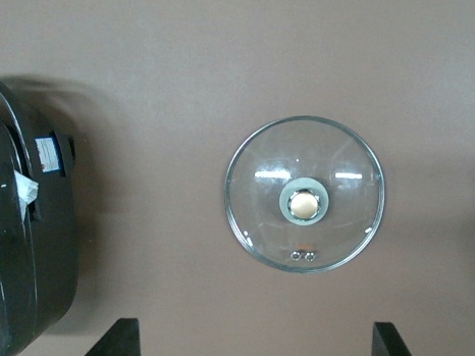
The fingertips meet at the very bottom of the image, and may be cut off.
1. The lid at pixel (306, 193) sits on which side of the fingers, left or right?
right
2. How far does the hand need to go straight ahead to be even with the lid at pixel (306, 193) (inches)? A rough figure will do. Just the number.
16
